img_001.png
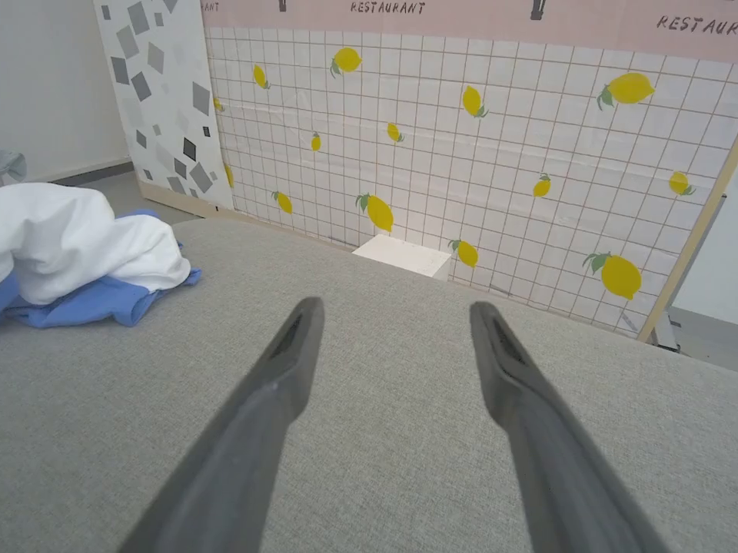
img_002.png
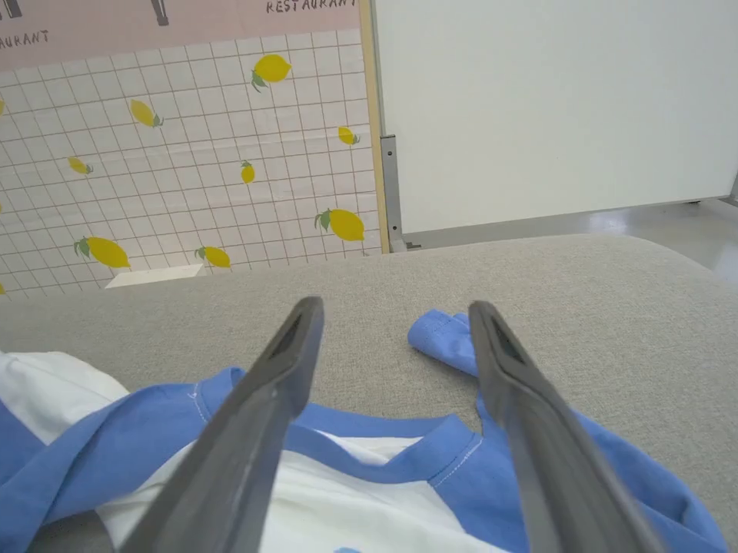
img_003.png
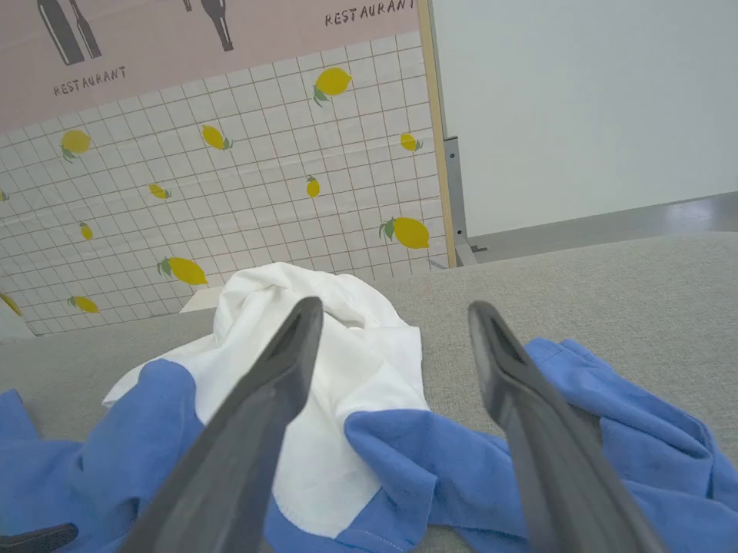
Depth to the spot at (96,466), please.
0.202 m.
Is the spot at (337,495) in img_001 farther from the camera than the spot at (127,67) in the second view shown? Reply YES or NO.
NO.
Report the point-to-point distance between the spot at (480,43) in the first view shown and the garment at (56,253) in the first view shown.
0.786 m.
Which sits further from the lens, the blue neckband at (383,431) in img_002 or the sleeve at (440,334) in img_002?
The sleeve.
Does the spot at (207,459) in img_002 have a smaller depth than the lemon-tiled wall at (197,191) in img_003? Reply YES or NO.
YES.
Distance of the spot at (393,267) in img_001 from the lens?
0.478 m.
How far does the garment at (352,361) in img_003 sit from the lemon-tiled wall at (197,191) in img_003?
0.802 m.
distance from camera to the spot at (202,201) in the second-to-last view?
0.910 m.
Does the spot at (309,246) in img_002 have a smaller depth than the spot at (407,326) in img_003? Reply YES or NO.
NO.
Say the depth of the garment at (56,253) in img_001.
0.330 m.
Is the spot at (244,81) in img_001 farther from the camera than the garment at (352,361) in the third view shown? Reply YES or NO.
YES.
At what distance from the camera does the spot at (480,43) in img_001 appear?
0.745 m.
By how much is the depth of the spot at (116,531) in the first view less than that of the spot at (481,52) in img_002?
0.739 m.
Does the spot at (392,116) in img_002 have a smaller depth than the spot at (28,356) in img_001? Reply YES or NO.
NO.
